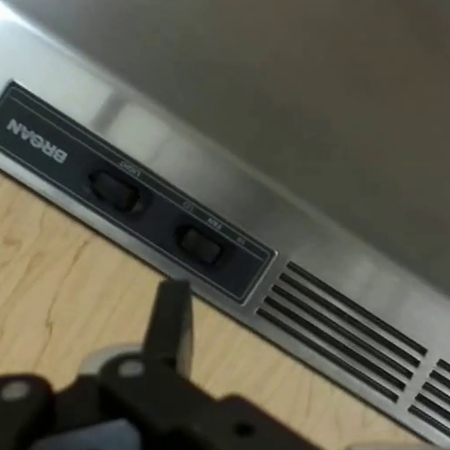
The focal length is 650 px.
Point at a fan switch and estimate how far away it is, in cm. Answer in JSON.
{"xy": [199, 246], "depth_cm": 29.8}
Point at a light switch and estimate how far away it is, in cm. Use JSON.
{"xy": [115, 190], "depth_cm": 29.6}
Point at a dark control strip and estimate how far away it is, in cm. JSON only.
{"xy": [160, 212], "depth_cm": 29.9}
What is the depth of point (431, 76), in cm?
25.7
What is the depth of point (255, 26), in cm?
26.8
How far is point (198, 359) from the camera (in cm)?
30.5
